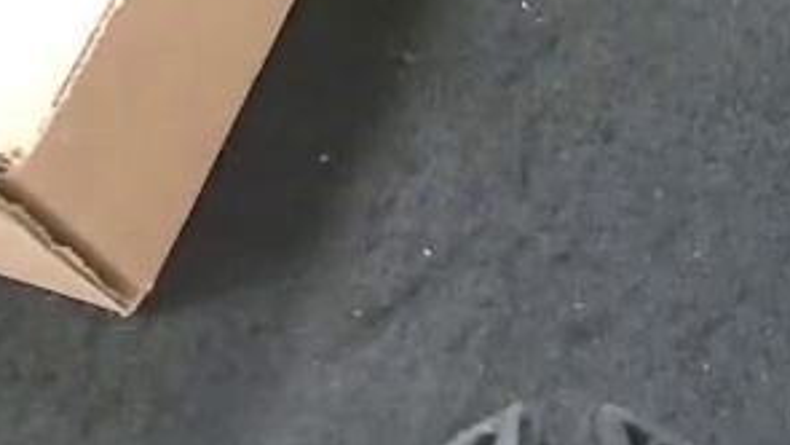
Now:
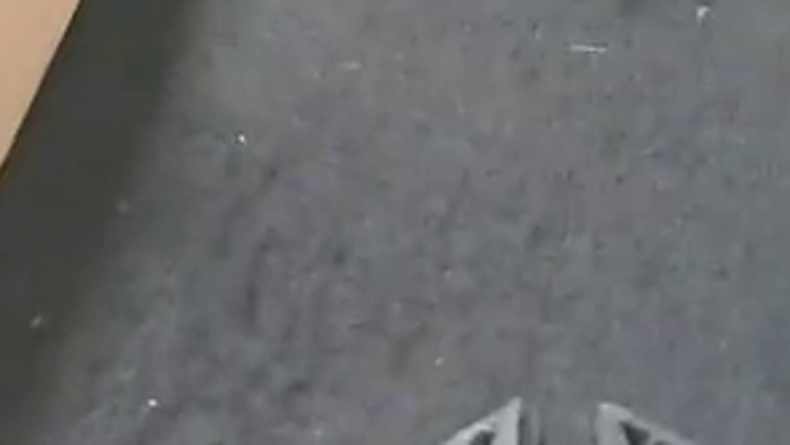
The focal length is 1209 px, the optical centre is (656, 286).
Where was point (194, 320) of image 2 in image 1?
[469, 178]
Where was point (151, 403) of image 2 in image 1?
[426, 252]
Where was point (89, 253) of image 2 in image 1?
[375, 97]
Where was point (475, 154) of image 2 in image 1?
[746, 51]
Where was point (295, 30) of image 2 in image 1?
out of view
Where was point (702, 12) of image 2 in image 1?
out of view
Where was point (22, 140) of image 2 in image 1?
out of view
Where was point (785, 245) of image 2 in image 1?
out of view
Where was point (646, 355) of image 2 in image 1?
out of view
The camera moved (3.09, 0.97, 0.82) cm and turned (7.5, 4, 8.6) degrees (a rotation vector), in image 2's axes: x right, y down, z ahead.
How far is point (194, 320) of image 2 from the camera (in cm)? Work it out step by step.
Match in image 1: (469, 178)
Lens distortion: small
Corrected for the turn = (469, 178) rotated by (-7.5, -4, -8.6) degrees = (380, 372)
Parallax in x = 380 − 194 = 186 px
Pixels from centre = 380 − 656 = -276 px
Depth = (focal length × move right − pixels from centre × move ahead) ÷ parallax = (1209 × 3.09 − (-276) × 0.82) ÷ 186 = (3735.81 − (-226.32)) ÷ 186 = 3962.13 ÷ 186 = 21.3 cm
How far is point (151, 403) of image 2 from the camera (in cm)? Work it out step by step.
Match in image 1: (426, 252)
Lens distortion: small
Corrected for the turn = (426, 252) rotated by (-7.5, -4, -8.6) degrees = (345, 453)
Parallax in x = 345 − 151 = 194 px
Pixels from centre = 345 − 656 = -311 px
Depth = (focal length × move right − pixels from centre × move ahead) ÷ parallax = (1209 × 3.09 − (-311) × 0.82) ÷ 194 = (3735.81 − (-255.02)) ÷ 194 = 3990.83 ÷ 194 = 20.6 cm
